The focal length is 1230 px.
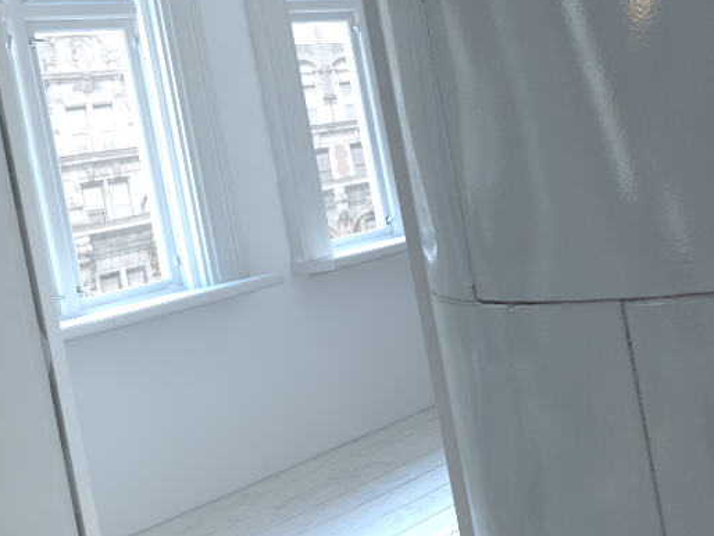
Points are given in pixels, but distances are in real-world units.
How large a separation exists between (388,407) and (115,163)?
1.59 meters

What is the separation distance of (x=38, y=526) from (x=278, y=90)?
2485mm

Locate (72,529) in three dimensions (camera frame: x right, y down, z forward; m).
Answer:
(-0.61, 0.56, 2.72)

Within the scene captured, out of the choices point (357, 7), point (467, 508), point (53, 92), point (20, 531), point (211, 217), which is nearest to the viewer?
point (467, 508)

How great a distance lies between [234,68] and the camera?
4.70 metres

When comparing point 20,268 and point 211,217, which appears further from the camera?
point 211,217

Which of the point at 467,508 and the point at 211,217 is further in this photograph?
the point at 211,217

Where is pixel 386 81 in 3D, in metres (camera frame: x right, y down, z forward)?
(0.04, -0.24, 1.56)

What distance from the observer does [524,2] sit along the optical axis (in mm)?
727

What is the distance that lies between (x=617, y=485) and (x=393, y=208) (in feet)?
15.2

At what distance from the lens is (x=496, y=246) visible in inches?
31.3

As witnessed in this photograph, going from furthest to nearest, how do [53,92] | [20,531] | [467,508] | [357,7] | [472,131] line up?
1. [357,7]
2. [53,92]
3. [20,531]
4. [467,508]
5. [472,131]

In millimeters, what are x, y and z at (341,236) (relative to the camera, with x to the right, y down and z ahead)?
(-66, -132, 5174)

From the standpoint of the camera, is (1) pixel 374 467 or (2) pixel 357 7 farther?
(2) pixel 357 7

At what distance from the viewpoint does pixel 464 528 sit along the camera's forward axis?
1609 millimetres

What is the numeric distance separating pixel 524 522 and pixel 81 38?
3755 mm

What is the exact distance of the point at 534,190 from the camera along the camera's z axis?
75cm

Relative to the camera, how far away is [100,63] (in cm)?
435

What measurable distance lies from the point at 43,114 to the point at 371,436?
1843 millimetres

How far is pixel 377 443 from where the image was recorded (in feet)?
15.9

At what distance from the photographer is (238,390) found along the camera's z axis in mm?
4590

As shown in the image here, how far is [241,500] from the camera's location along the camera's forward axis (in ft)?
14.4

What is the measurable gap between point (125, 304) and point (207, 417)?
52 centimetres
